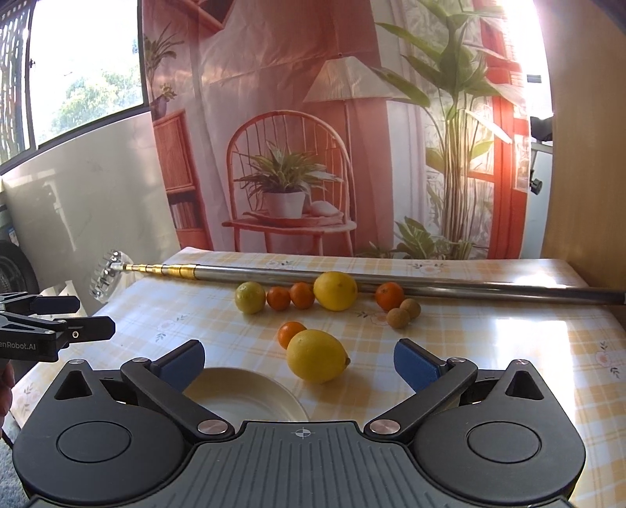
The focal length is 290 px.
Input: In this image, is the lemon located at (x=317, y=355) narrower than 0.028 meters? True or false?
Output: false
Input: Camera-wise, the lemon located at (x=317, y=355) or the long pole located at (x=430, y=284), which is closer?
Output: the lemon
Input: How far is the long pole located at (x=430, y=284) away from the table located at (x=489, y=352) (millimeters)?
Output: 137 millimeters
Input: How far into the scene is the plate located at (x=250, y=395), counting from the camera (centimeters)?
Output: 27.7 centimeters
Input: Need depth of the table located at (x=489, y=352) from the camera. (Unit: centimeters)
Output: 28.3 centimeters
